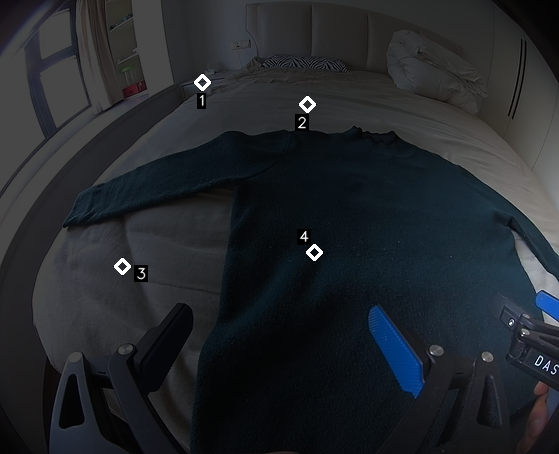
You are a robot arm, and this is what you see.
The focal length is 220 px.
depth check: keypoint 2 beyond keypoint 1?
Nope
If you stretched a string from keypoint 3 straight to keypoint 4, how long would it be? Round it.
Straight line: 25 cm.
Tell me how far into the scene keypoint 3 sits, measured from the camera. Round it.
23 cm from the camera.
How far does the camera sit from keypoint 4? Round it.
About 23 cm.
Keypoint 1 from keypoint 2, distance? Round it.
It's about 148 cm.
